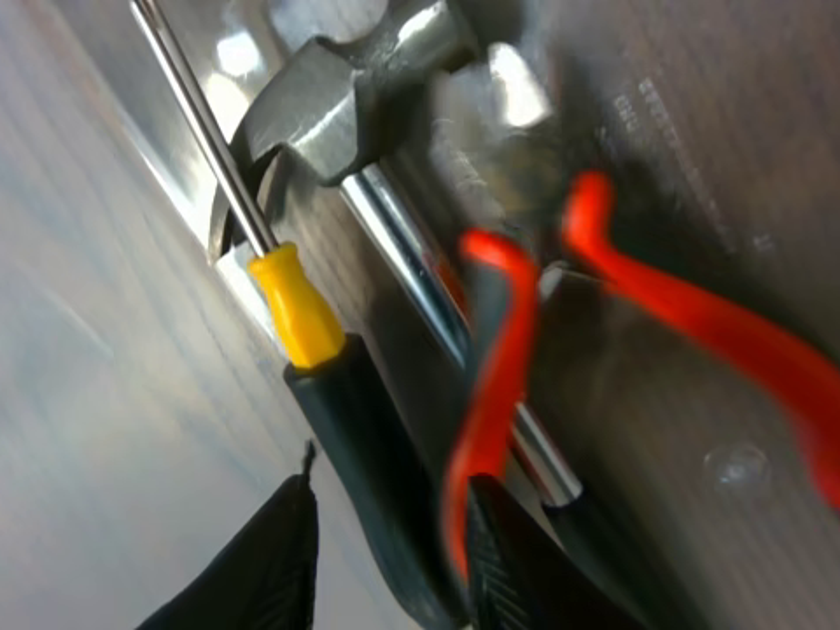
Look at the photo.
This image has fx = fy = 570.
the pliers lateral offset from jaws (mm; use signs: + is left): -72
the pliers forward distance from tips along the tool axis (mm): 21
the pliers vertical alignment error from the gripper's centerline, hand camera (mm; count down as positive): -20
